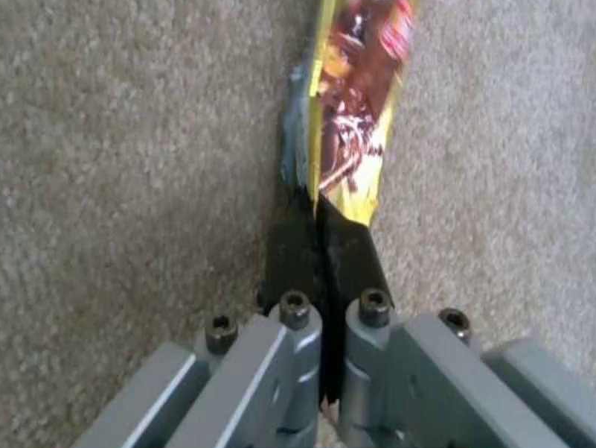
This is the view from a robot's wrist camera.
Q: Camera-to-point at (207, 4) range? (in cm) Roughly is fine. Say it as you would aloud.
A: Fourteen centimetres.
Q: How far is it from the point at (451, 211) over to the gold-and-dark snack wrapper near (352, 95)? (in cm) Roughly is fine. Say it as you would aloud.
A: Eleven centimetres.
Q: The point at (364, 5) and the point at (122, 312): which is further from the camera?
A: The point at (364, 5).
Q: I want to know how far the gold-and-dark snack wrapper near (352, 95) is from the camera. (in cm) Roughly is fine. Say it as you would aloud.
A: Fifteen centimetres.
